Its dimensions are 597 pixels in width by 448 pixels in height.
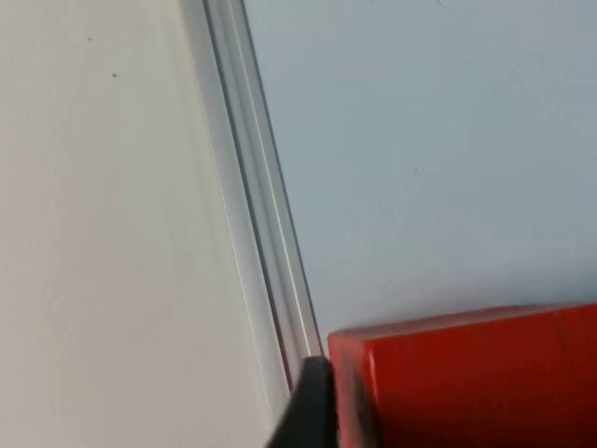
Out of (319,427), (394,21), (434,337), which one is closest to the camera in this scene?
(319,427)

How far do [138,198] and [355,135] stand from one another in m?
0.067

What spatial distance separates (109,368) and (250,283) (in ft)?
0.146

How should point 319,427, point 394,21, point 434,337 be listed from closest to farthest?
point 319,427 → point 434,337 → point 394,21

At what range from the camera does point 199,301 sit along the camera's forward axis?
0.536ft

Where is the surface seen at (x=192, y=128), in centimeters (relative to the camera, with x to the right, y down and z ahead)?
(-3.2, -3.1, 16.9)

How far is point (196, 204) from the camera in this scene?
167 mm

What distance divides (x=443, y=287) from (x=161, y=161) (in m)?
0.091

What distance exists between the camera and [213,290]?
0.164 m

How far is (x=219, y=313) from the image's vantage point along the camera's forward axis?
0.164m

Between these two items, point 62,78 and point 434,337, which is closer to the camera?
point 434,337

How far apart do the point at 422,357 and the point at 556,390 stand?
0.085ft

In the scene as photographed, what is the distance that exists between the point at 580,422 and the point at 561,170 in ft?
0.319

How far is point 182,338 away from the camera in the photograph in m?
0.162

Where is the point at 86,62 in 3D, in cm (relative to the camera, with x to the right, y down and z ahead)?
(-6.3, -5.1, 16.9)

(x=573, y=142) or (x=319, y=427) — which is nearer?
(x=319, y=427)

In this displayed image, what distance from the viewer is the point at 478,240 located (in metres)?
0.173

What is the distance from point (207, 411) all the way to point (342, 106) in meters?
0.097

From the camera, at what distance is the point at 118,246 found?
16.3cm

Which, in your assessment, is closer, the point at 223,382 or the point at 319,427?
the point at 319,427

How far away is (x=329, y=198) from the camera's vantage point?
0.552 ft

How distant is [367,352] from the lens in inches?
4.09

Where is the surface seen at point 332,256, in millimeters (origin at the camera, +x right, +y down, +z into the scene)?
(9, 6, 166)
